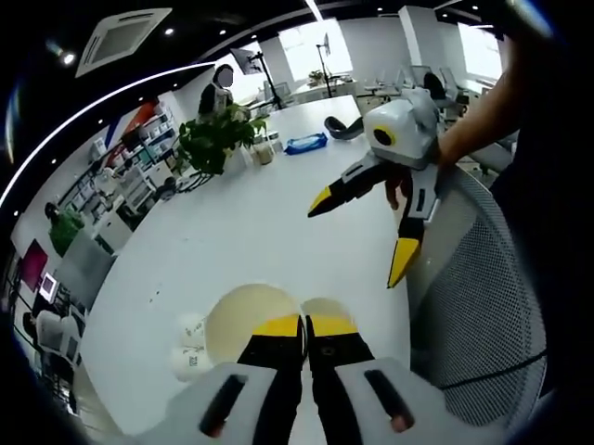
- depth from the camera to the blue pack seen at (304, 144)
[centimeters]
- 73.8 centimeters
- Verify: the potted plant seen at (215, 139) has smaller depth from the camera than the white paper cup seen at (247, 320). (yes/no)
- no
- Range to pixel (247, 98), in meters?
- 4.168 meters
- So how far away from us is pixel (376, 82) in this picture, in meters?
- 3.813 meters
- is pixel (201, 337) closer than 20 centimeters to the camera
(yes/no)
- no
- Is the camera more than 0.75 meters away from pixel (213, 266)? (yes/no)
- no
